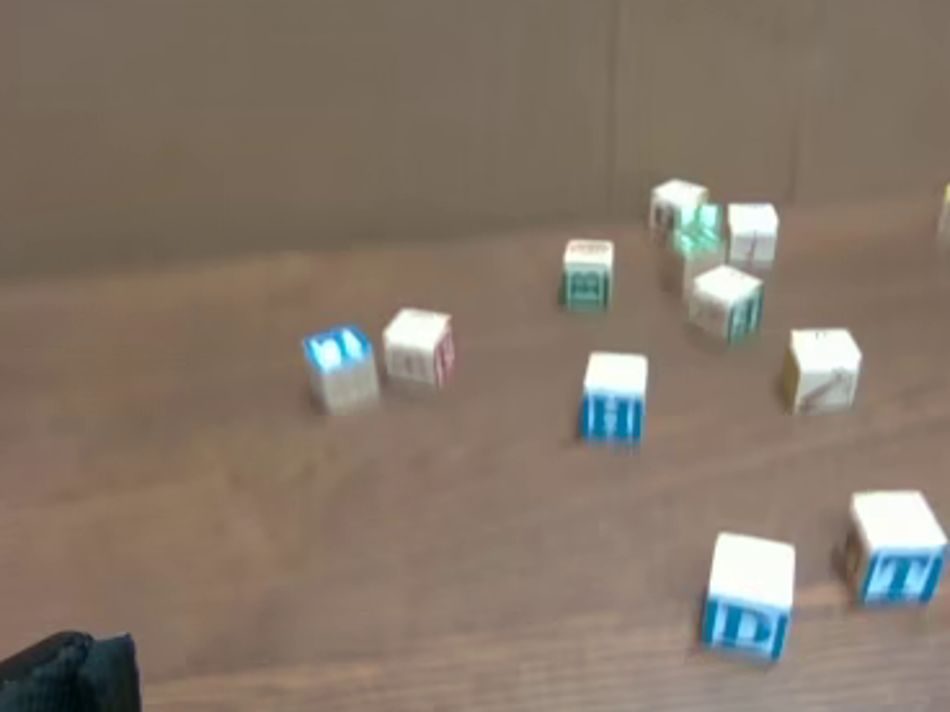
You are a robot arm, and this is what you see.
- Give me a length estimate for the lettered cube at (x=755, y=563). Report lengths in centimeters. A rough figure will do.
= 4
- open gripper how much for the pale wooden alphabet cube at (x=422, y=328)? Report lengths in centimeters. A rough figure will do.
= 4
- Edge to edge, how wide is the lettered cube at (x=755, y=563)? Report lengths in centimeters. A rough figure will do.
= 3
